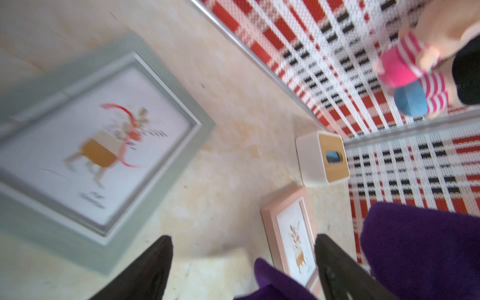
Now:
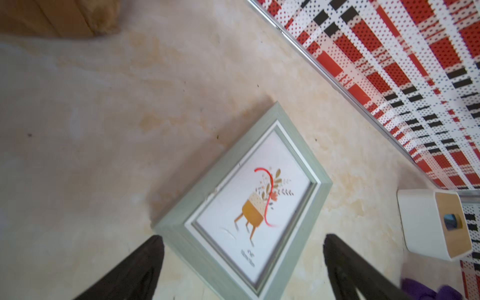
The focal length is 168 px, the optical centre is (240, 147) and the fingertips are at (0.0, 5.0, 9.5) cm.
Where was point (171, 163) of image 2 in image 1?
out of view
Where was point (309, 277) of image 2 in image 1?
[193, 215]
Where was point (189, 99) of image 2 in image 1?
out of view
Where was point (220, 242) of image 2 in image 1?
[35, 185]
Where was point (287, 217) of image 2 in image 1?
[157, 158]
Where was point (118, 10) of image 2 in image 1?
out of view
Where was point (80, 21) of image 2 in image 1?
out of view
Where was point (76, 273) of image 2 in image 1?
out of view
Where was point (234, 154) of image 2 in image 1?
[50, 79]
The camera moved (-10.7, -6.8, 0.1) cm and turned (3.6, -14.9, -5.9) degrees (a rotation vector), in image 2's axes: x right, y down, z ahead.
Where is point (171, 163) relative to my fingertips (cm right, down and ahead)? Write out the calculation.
In image 1: out of view, so can't triangulate
Depth by eye ≈ 16.6 cm
Right of the camera ≈ -6.9 cm
Down from the camera ≈ 1.4 cm
Offset = (right, down, depth) - fingertips = (-6.9, 1.4, 16.6) - (0.0, 5.0, 9.5) = (-6.9, -3.6, 7.1) cm
Is that point where the fingertips would close? no
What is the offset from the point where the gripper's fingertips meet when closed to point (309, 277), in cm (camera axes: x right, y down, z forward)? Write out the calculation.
In image 1: (193, 215)
Lens distortion: small
Without the rotation = (193, 215) rotated by (-3.6, 14.9, 5.9) degrees = (230, 221)
Parallax in x = 230 - 309 = -79 px
Pixels from centre = 230 - 240 = -10 px
Depth = (focal length × move right - pixels from centre × move ahead) / parallax = (168 × (-10.7) - (-10) × 0.1) / (-79) = (-1797.6 - (-1)) / (-79) = -1796.6 / (-79) = 22.7 cm
Right of the camera ≈ 9.3 cm
Down from the camera ≈ 16.4 cm
Offset = (right, down, depth) - fingertips = (9.3, 16.4, 22.7) - (0.0, 5.0, 9.5) = (9.3, 11.4, 13.2) cm
Is that point where the fingertips would close? no
